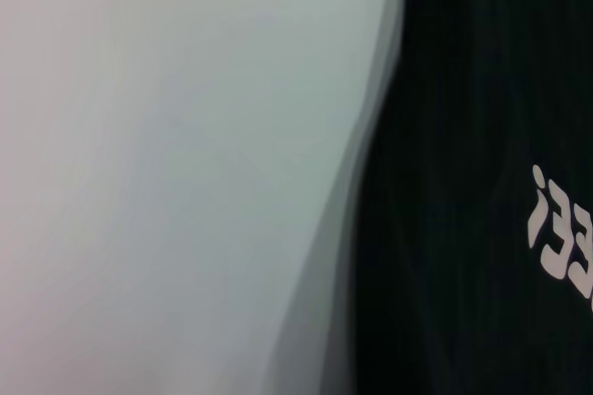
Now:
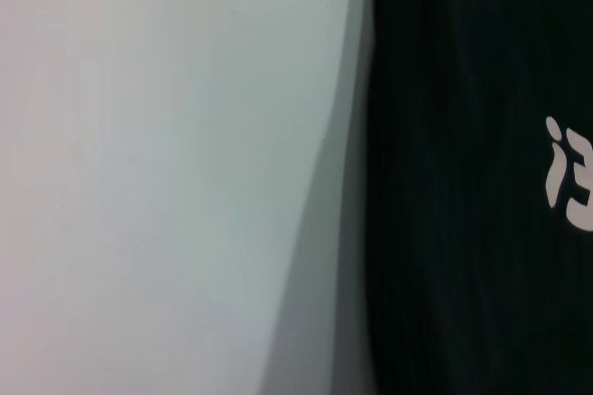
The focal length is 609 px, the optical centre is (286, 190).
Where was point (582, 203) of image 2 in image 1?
[555, 250]
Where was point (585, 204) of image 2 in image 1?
[558, 252]
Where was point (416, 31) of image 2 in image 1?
[440, 54]
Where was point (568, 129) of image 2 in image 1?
[550, 180]
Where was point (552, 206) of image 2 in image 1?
[531, 246]
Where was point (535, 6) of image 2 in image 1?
[537, 60]
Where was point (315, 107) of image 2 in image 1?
[341, 105]
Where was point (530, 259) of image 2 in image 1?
[506, 291]
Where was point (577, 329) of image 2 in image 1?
[538, 368]
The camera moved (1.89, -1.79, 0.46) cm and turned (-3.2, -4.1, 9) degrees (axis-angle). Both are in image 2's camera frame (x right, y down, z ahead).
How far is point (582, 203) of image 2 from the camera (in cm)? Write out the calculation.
In image 1: (555, 250)
Lens distortion: small
Corrected for the turn = (555, 250) rotated by (3.2, 4.1, -9) degrees = (612, 170)
Shift in y = 170 − 203 = -33 px
Pixels from centre = 170 − 190 = -20 px
Depth = (focal length × move down − pixels from centre × move ahead) / shift = (609 × (-1.79) − (-20) × 0.46) / (-33) = (-1090.11 − (-9.2)) / (-33) = -1080.91 / (-33) = 32.8 cm
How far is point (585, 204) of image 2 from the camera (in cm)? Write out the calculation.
In image 1: (558, 252)
Lens distortion: small
Corrected for the turn = (558, 252) rotated by (3.2, 4.1, -9) degrees = (615, 171)
Shift in y = 171 − 204 = -33 px
Pixels from centre = 171 − 190 = -19 px
Depth = (focal length × move down − pixels from centre × move ahead) / shift = (609 × (-1.79) − (-19) × 0.46) / (-33) = (-1090.11 − (-8.74)) / (-33) = -1081.37 / (-33) = 32.8 cm
